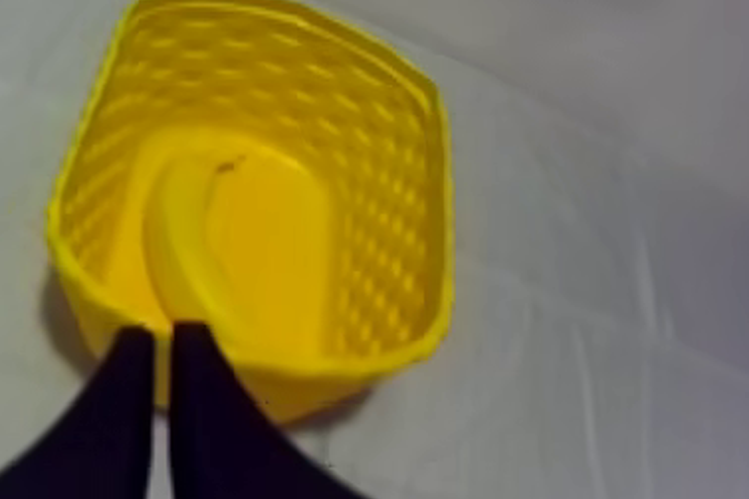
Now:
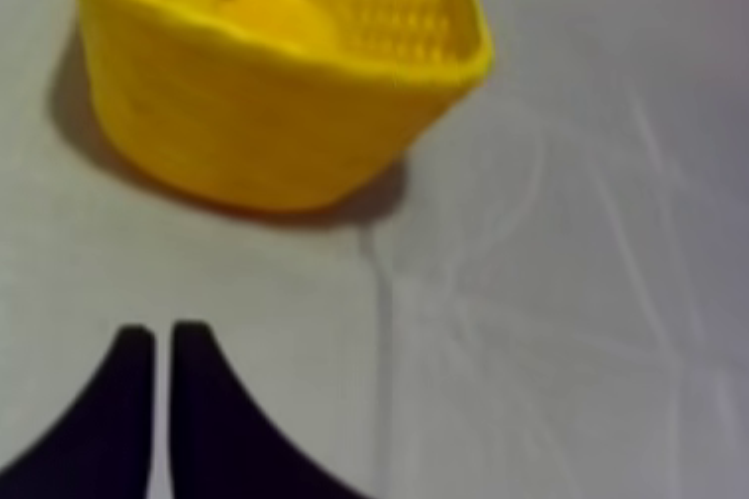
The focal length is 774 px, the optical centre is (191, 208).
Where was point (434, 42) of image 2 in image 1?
[411, 264]
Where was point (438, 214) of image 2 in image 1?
[401, 415]
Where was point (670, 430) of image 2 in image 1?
out of view
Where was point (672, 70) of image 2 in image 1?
[691, 203]
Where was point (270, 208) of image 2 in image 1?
hidden
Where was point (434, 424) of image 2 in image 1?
out of view
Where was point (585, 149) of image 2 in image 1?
[573, 320]
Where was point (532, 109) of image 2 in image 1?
[525, 279]
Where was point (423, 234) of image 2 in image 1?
[381, 437]
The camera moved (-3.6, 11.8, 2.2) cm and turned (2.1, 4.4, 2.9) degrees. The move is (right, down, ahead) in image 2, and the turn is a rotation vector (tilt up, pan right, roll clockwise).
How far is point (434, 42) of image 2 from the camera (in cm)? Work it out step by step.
In image 1: (411, 264)
Lens distortion: too large to triangulate
Depth ≈ 36.0 cm
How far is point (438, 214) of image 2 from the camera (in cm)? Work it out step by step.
In image 1: (401, 415)
Lens distortion: too large to triangulate
Depth ≈ 37.9 cm
